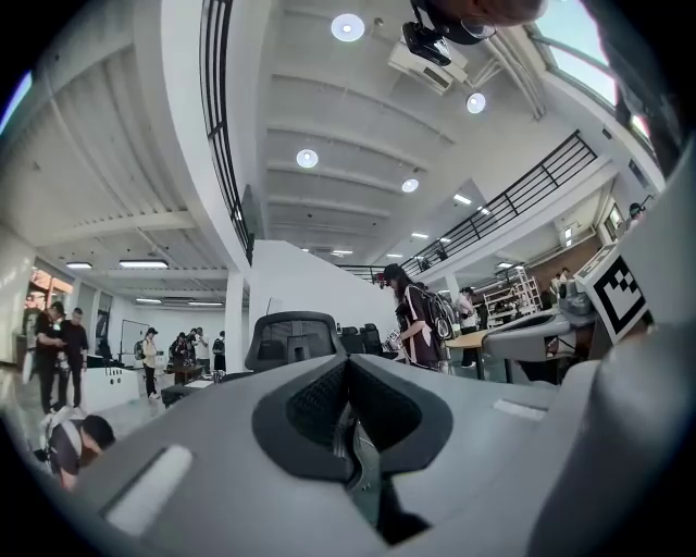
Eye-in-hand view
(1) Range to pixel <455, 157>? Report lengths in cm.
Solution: Maybe 390.2 centimeters.
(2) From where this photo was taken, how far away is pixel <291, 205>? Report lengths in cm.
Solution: Estimated at 567.4 centimeters.
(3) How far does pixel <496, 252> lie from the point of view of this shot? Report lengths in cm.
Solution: Roughly 361.6 centimeters.
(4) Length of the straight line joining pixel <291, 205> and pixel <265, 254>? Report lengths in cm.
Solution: It comes to 290.9 centimeters.
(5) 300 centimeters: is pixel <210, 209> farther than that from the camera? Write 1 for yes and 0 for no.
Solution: 0
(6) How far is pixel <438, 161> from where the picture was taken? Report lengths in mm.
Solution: That's 4447 millimeters.
